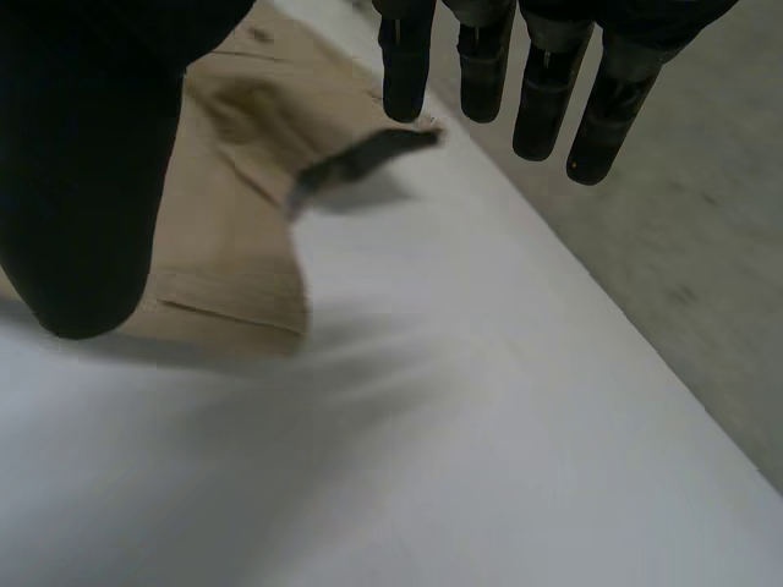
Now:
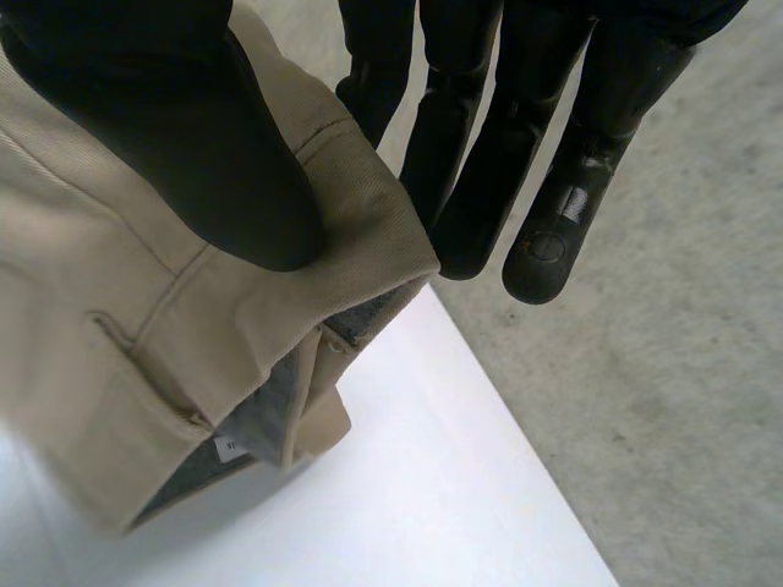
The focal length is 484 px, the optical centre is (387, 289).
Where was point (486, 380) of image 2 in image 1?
[665, 366]
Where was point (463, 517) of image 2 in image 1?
[694, 499]
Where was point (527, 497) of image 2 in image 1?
[746, 489]
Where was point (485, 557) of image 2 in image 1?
[730, 545]
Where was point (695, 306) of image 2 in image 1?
out of view
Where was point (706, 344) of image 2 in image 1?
out of view
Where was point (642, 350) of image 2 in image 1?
out of view
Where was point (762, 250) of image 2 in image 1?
out of view
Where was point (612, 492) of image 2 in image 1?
out of view
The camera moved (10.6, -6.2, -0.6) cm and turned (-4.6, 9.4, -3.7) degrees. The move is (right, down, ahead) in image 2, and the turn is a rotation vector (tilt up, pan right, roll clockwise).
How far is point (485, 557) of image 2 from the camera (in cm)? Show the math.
In image 1: (730, 545)
Lens distortion: small
Without the rotation = (730, 545) rotated by (4.6, -9.4, 3.7) degrees = (599, 494)
Parallax in x = 599 - 485 = 114 px
Pixels from centre = 599 - 387 = 212 px
Depth = (focal length * move right - pixels from centre * move ahead) / parallax = (484 * 10.6 - 212 * (-0.6)) / 114 = (5130.4 - (-127.2)) / 114 = 5257.6 / 114 = 46.1 cm
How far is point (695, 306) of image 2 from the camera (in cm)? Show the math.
In image 1: out of view, so can't triangulate
Estimated depth ~ 54.8 cm
